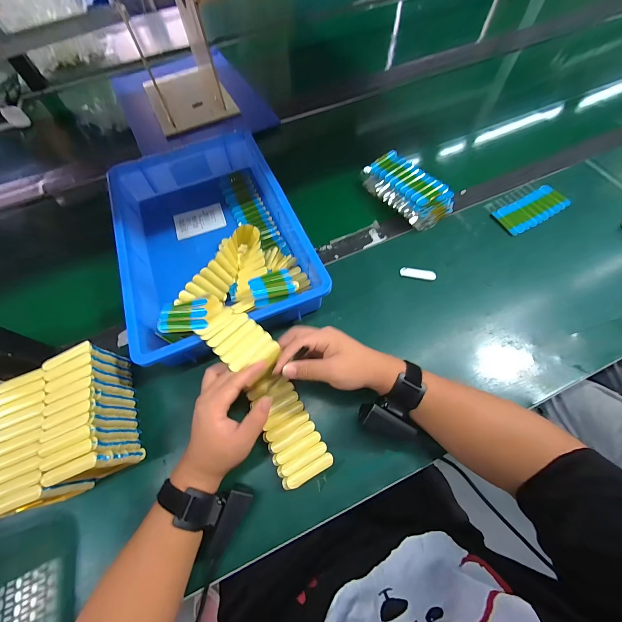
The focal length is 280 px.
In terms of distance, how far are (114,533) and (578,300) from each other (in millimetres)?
773

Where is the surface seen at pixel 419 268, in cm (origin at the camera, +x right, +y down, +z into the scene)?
(19.4, -7.6, 50.6)

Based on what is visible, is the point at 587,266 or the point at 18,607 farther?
the point at 587,266

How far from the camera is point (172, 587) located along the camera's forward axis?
287mm

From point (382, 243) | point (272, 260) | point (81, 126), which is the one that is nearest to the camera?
point (272, 260)

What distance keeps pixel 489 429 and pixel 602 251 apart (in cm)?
43.6

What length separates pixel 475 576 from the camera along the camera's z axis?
0.296 meters

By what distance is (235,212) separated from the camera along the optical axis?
0.578m

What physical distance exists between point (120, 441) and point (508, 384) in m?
0.543

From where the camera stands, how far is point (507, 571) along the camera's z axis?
0.930 feet

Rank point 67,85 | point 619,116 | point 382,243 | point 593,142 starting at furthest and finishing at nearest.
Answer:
point 67,85, point 593,142, point 619,116, point 382,243

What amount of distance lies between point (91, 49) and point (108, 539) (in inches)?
53.13

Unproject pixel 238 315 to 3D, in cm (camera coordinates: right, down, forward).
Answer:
(-10.1, 0.6, 38.9)

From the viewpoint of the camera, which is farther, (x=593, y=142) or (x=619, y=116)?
(x=593, y=142)

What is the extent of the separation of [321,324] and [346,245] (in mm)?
169

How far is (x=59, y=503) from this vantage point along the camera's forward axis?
14.64 inches

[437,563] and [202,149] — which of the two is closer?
[437,563]

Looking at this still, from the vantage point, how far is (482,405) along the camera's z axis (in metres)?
0.329

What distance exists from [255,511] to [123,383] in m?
0.259

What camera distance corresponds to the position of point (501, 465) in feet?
1.063

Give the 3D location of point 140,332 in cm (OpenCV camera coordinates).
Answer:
(-23.8, 3.0, 39.3)

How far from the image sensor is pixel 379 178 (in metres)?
0.564

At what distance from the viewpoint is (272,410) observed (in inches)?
15.68
